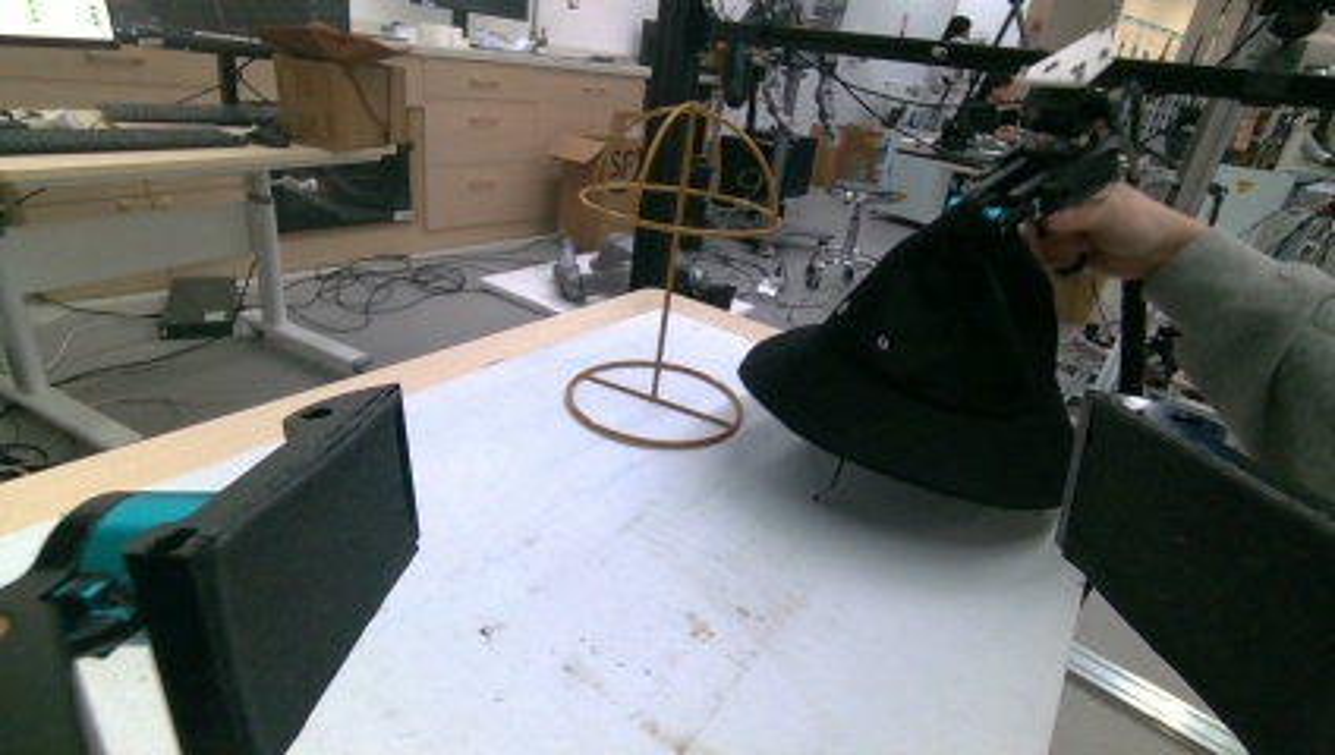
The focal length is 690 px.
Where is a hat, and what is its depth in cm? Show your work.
Location: (911, 385)
Opposite edges: (863, 284), (1023, 507)
Span in the image = √((1023 - 863)² + (507 - 284)²) = 274 px
Real span ≈ 18.5 cm
Depth = focal length × real span / span in the image = 690 × 18.5 / 274 = 46.6 cm
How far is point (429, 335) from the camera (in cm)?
221.4
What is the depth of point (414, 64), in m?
2.64
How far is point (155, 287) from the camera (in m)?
2.18
